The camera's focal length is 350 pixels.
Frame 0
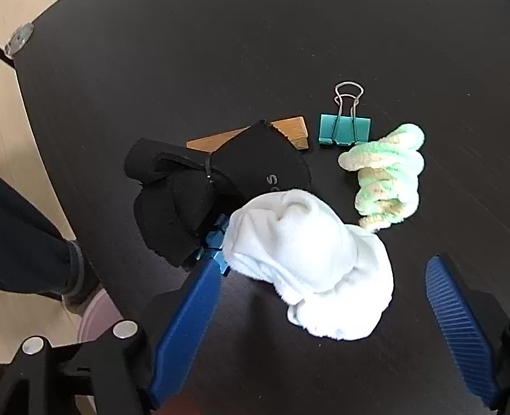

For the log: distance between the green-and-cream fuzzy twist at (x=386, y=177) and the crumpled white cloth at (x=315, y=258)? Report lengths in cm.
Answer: My estimate is 5 cm.
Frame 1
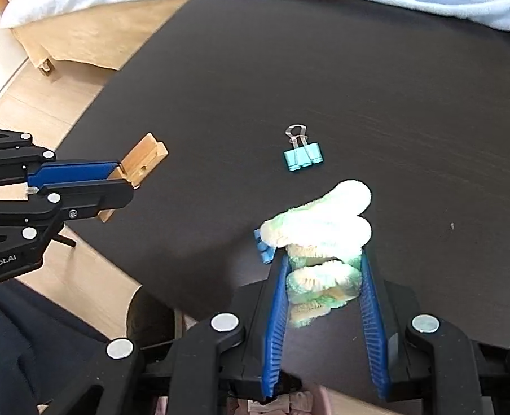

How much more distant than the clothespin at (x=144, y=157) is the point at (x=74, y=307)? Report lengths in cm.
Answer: The point at (x=74, y=307) is 57 cm farther back.
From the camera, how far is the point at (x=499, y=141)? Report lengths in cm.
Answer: The depth is 22 cm.
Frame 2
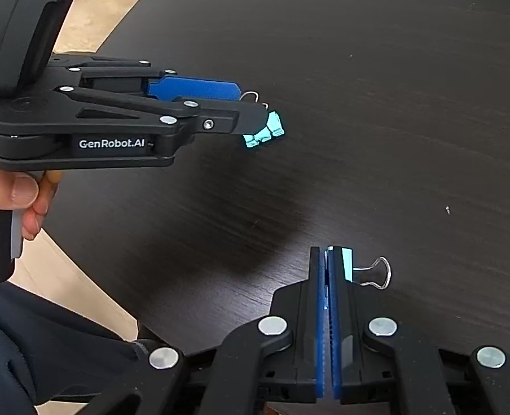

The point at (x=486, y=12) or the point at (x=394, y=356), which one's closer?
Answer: The point at (x=394, y=356), it seems.
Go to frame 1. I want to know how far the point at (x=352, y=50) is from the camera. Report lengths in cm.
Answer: About 32 cm.
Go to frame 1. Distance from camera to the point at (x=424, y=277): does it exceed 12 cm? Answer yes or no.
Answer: yes
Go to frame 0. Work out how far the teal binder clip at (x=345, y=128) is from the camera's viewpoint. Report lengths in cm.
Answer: Around 16 cm.
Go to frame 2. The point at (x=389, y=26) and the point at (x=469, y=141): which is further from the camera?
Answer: It's the point at (x=389, y=26).
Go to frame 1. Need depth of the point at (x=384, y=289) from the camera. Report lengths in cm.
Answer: Depth: 9 cm.
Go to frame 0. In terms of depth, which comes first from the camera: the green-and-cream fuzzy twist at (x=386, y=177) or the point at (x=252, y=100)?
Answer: The green-and-cream fuzzy twist at (x=386, y=177) is in front.
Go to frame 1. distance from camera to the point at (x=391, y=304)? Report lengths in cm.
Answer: It's about 8 cm away.
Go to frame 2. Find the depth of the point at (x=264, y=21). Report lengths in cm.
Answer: 27 cm or so.
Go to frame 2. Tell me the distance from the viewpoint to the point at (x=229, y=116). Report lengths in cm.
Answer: About 17 cm from the camera.
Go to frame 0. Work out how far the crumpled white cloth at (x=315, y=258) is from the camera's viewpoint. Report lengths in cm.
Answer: About 11 cm from the camera.
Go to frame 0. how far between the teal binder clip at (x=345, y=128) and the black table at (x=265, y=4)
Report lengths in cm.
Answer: Roughly 12 cm.
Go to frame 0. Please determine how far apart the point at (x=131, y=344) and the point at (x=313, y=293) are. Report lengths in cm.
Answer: Just about 7 cm.
